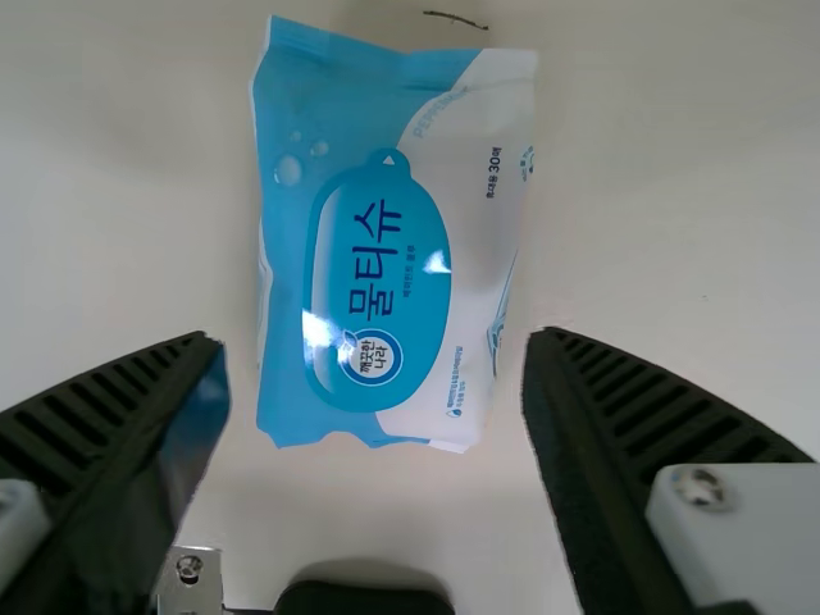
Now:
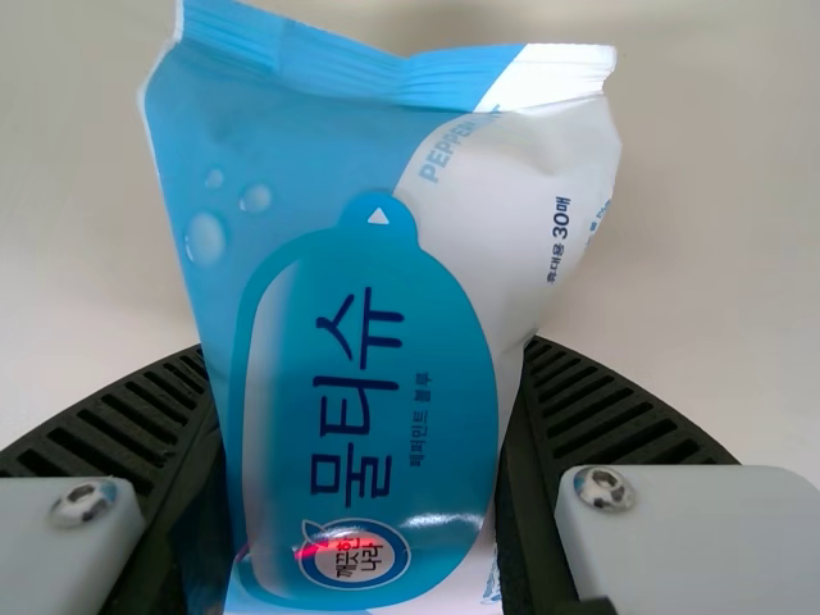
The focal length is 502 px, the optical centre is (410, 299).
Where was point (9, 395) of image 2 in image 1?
[46, 236]
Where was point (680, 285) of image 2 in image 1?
[574, 120]
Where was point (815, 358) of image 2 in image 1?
[673, 175]
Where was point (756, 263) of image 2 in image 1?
[634, 99]
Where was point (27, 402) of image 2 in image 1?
[61, 241]
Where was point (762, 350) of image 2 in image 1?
[635, 171]
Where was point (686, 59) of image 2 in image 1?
out of view
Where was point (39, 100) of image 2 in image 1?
out of view
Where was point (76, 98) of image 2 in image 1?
out of view
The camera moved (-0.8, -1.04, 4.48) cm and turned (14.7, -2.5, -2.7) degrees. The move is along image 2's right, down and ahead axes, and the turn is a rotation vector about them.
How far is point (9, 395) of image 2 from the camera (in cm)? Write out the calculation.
Same point in image 1: (46, 236)
Lens distortion: small
Without the rotation = (46, 236) rotated by (-14.7, 2.5, 2.7) degrees = (80, 349)
Shift in x = 80 - 9 = 71 px
Pixels from centre = 80 - 410 = -330 px
Depth = (focal length * move right - pixels from centre * move ahead) / shift = (502 * (-0.8) - (-330) * 4.48) / 71 = (-401.6 - (-1478.4)) / 71 = 1076.8 / 71 = 15.2 cm
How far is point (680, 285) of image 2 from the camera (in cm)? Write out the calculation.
Same point in image 1: (574, 120)
Lens distortion: small
Without the rotation = (574, 120) rotated by (-14.7, 2.5, 2.7) degrees = (594, 262)
Shift in x = 594 - 680 = -86 px
Pixels from centre = 594 - 410 = 184 px
Depth = (focal length * move right - pixels from centre * move ahead) / shift = (502 * (-0.8) - 184 * 4.48) / (-86) = (-401.6 - 824.32) / (-86) = -1225.92 / (-86) = 14.3 cm
